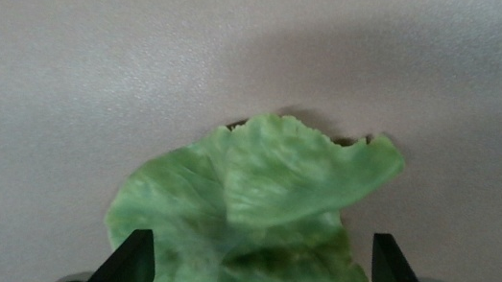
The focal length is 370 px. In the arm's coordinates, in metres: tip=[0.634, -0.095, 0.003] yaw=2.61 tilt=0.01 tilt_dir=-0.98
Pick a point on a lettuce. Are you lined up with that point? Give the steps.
Lettuce: pixel (251, 226)
Going straight down, the gripper lands at: (263, 251)
Gap right in the image ≈ -0.003 m
Gap up in the image ≈ 0.017 m
Image right, in the arm's axes = (cos(yaw), sin(yaw)) = (cos(2.61), sin(2.61)) = (-0.862, 0.507)
Image up, in the arm's axes = (-sin(yaw), cos(yaw)) = (-0.507, -0.862)
Move = gap right × image right + gap up × image up = -0.003 × (-0.862, 0.507) + 0.017 × (-0.507, -0.862) = (-0.006, -0.016) m
New position = tip + move = (0.634, -0.095) + (-0.006, -0.016) = (0.628, -0.111) m
Distance to move = √((-0.006)² + (-0.016)²) = 0.017 m
Lined up (within 0.02 m)? 0.017 < 0.02, so yes
